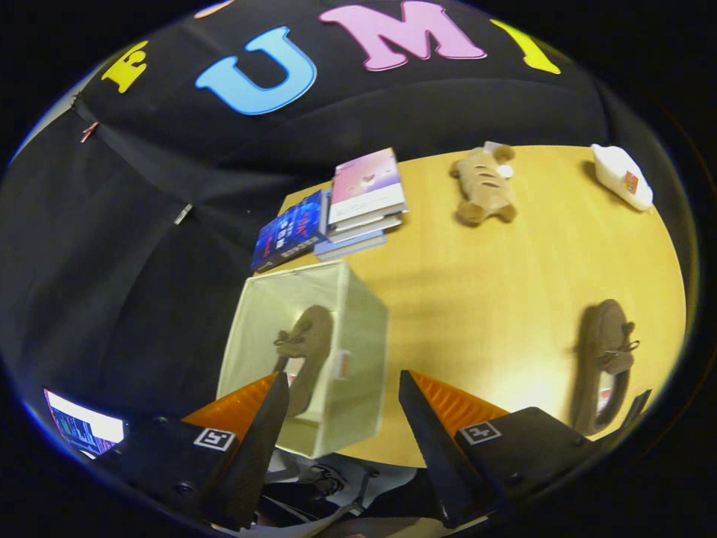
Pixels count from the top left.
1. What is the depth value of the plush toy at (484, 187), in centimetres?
40.7 cm
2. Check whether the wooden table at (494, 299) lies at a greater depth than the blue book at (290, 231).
No
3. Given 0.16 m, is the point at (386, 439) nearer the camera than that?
No
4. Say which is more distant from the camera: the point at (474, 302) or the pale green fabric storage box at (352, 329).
The point at (474, 302)
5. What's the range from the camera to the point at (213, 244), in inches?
37.6 in
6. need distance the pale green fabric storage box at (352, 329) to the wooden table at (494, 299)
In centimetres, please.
24.4 cm
